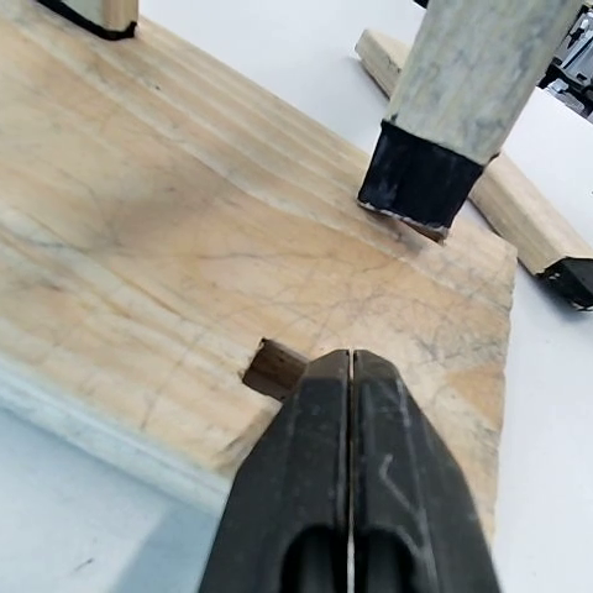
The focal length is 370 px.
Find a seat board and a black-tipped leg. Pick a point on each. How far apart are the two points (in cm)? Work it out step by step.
Seat board: at (156, 210), depth ≈ 10.7 cm
Black-tipped leg: at (451, 110), depth ≈ 13.7 cm
Difference in the image plane ≈ 10.4 cm
Depth difference = 13.7 − 10.7 = 3.0 cm
Distance = √(difference in the image plane² + depth difference²) = √(10.4² + 3.0²) = 10.8 cm
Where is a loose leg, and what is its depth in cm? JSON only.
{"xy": [539, 227], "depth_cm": 21.1}
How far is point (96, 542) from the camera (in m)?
0.078
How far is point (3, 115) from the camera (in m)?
0.104
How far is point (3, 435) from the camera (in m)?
0.076
